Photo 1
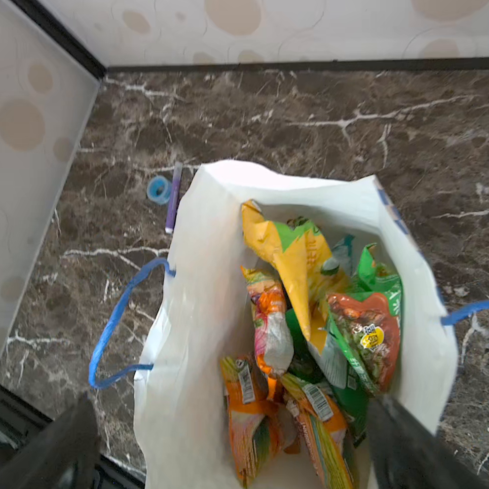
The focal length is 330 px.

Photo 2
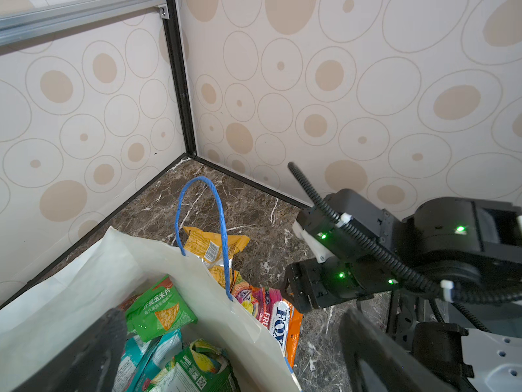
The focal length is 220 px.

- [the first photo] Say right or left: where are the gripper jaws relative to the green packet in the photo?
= left
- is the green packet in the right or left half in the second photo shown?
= left
